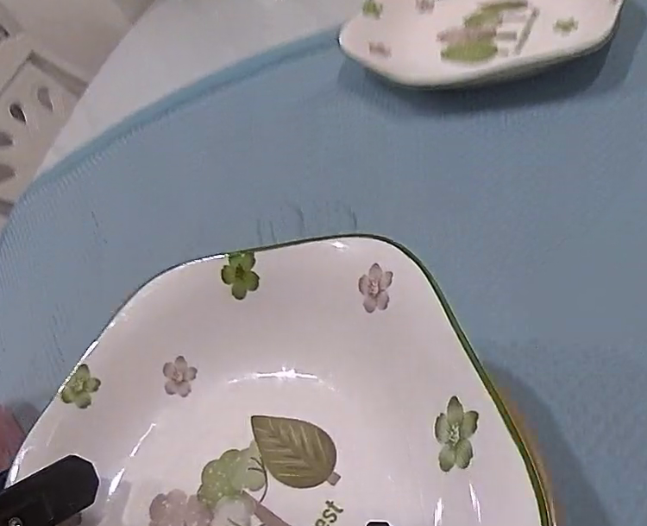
What's the camera's distance to the surface at [240, 515]?
Answer:
approximately 5.6 inches
depth of the surface at [116, 516]
Answer:
approximately 6.5 inches
What's the depth of the surface at [267, 12] in this frame?
Answer:
approximately 21.1 inches
Estimate the distance between the camera and the surface at [450, 57].
Answer:
approximately 12.4 inches
I'd like the distance from the camera to the surface at [325, 244].
Answer:
approximately 6.4 inches
What distance separates the surface at [289, 391] from the camera?
Answer:
approximately 6.2 inches
